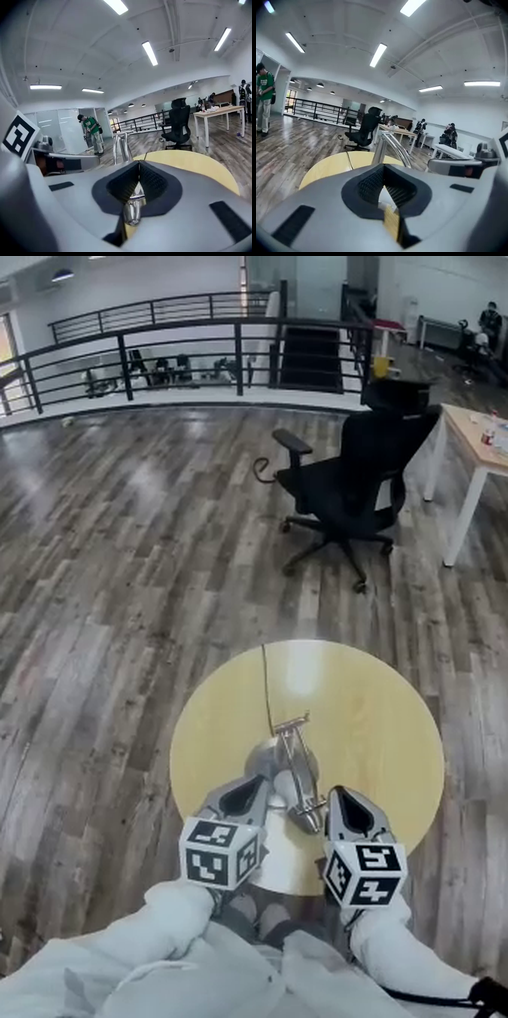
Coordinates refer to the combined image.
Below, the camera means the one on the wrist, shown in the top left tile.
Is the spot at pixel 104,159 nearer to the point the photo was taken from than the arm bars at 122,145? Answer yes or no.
no
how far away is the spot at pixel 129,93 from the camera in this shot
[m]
4.315
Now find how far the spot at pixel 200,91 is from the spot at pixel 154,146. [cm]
517.6
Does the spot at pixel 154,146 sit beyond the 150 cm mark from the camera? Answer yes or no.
yes
